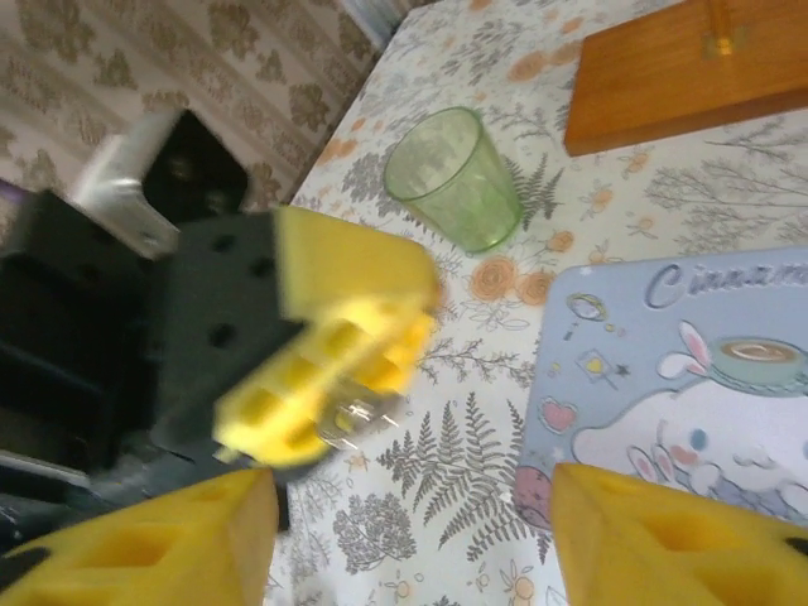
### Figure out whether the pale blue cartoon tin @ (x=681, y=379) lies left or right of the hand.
The answer is right.

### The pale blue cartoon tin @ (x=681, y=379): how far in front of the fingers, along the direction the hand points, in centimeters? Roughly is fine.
Around 10 cm to go.

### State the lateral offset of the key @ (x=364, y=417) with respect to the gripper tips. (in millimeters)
Roughly 12 mm left for the key @ (x=364, y=417).

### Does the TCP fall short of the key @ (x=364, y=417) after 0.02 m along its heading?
yes

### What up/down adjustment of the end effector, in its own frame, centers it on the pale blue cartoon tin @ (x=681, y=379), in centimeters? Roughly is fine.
The gripper should go 4 cm down.

